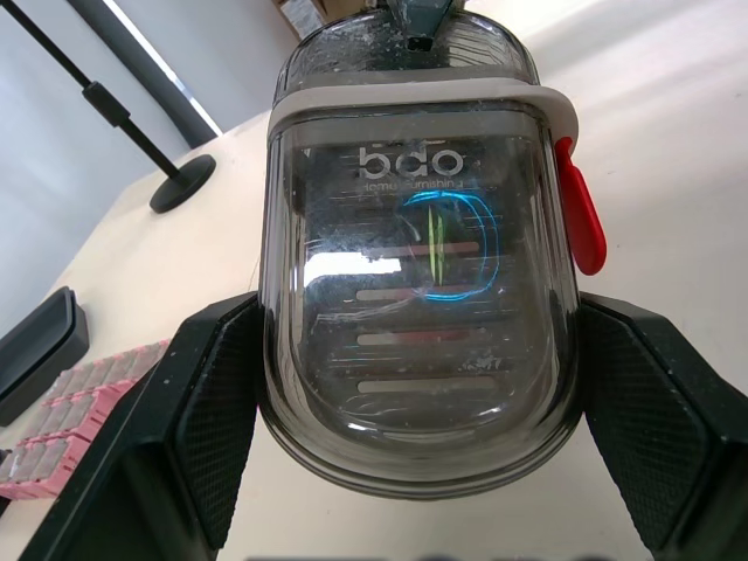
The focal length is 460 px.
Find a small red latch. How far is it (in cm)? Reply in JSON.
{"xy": [586, 233], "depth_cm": 10.6}
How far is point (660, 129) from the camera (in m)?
0.254
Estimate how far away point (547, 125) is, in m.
0.101
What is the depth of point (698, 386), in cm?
6.2
